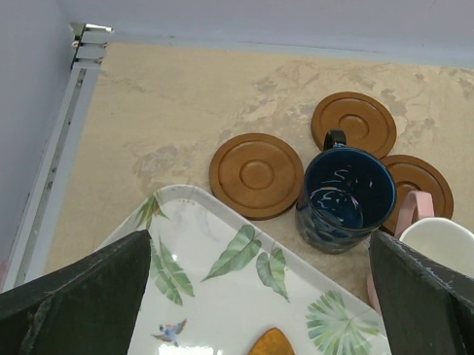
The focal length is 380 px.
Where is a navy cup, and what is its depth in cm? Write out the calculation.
Pixel: (347, 197)
Edges: (306, 240), (373, 155)
Size in pixels = √((373 − 306)² + (240 − 155)²) = 108 px
Physical size ≈ 11.2 cm
Distance = focal length × physical size ÷ size in pixels = 380 × 11.2 ÷ 108 = 39.4 cm
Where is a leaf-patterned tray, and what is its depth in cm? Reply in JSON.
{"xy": [225, 283], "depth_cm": 38.2}
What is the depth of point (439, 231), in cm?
32.7
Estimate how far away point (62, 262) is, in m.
0.382
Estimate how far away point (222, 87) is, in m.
0.503
